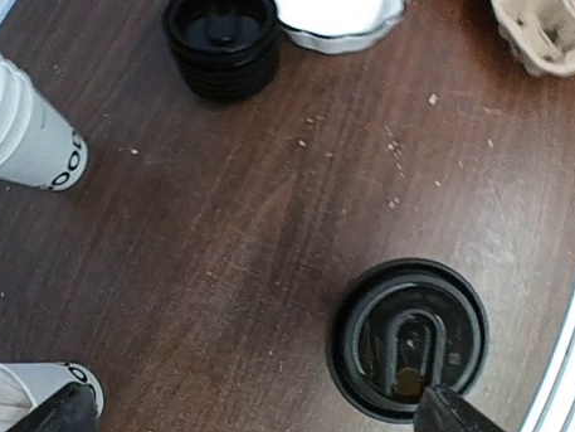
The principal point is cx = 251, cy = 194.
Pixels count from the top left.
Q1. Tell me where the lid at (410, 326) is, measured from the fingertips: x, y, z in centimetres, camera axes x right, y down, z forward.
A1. [7.7, 1.3, 10.1]

